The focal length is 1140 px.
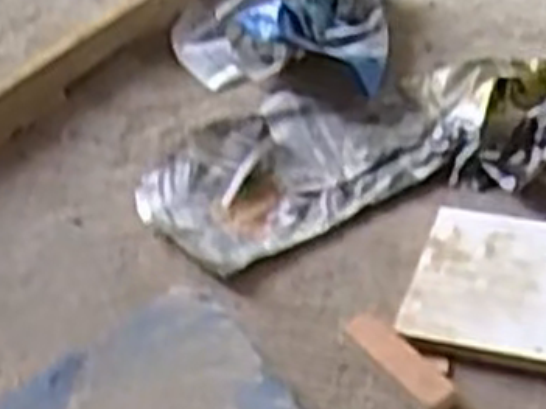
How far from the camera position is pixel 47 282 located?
0.95 meters

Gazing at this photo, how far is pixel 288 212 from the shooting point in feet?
3.16

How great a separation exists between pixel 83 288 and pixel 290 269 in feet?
0.56

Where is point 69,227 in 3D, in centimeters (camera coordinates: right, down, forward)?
(-17.2, 2.0, 99.4)

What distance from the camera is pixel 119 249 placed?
0.97 m

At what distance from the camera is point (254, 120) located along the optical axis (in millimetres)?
1020

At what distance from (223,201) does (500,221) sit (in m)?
0.24

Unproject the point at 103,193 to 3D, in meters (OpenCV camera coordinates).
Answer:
(-0.146, -0.009, 1.013)

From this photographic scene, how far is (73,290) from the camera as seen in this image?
94.8 centimetres

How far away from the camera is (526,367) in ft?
2.65

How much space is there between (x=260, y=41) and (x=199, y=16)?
0.397ft

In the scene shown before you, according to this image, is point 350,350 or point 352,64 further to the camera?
point 352,64

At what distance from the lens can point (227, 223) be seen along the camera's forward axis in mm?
957

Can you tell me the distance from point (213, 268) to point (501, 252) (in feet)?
0.74

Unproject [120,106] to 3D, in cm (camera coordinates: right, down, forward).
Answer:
(-14.2, -9.1, 109.9)

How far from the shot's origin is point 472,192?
0.94 m

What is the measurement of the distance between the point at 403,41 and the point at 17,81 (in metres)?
0.38

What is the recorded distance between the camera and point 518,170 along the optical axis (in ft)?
3.07

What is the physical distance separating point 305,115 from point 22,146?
0.849 feet
